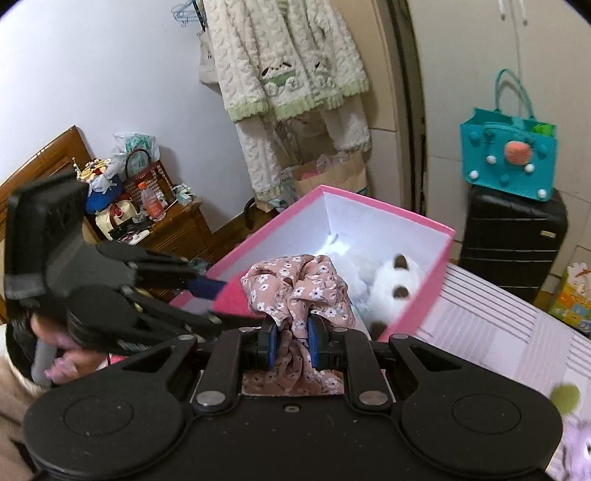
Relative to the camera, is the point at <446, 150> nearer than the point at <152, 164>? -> yes
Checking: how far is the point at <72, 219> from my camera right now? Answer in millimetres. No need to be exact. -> 149
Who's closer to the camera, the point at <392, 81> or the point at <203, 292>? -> point at <203, 292>
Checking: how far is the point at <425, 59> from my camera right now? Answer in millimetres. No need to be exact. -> 631
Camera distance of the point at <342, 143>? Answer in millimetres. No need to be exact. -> 1099
